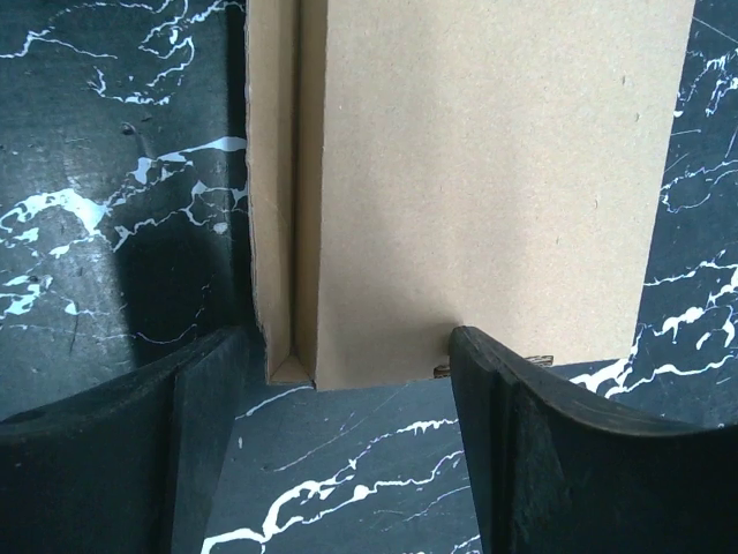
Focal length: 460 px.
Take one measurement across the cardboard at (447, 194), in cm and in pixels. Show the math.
Real size ≈ 14.4 cm
Edges: (251, 194), (657, 194)
Apparent size = 657 - 251 = 406 px
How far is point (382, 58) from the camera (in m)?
0.122
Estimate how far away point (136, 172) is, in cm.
13.7
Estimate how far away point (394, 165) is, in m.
0.130
